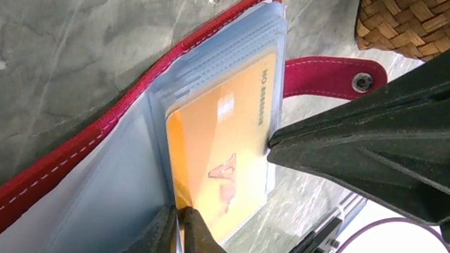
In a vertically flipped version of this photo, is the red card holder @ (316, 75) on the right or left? Right.
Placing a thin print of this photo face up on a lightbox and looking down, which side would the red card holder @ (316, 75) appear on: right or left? Right.
